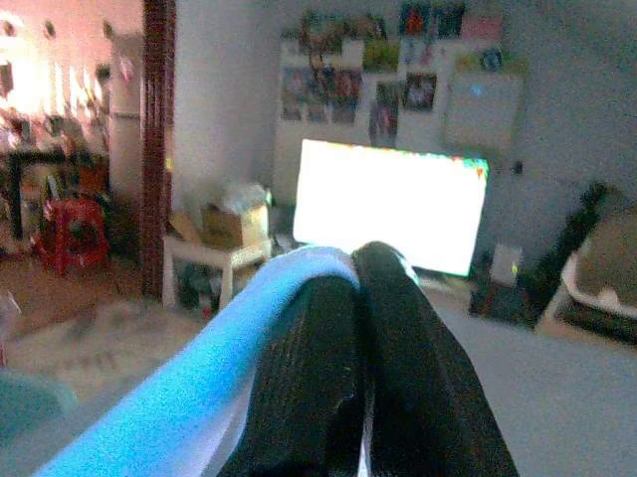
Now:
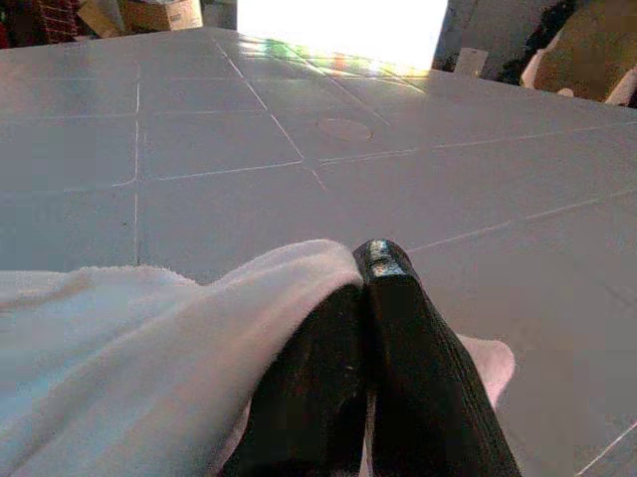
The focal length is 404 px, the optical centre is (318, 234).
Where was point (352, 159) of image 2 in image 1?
out of view
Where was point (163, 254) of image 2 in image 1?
out of view
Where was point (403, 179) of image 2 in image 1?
out of view
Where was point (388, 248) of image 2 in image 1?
on the gripper
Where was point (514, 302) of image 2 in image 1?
out of view
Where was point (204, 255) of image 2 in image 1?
out of view
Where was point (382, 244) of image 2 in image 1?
moved
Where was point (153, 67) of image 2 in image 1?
hidden
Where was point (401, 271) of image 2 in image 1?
on the gripper
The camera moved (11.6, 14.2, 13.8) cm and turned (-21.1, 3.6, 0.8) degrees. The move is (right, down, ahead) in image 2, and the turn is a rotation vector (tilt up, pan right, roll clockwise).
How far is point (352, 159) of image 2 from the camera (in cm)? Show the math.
In image 1: out of view, so can't triangulate
Depth by eye ≈ 31.5 cm
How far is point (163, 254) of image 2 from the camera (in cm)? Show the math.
In image 1: out of view, so can't triangulate
Depth by eye ≈ 18.9 cm
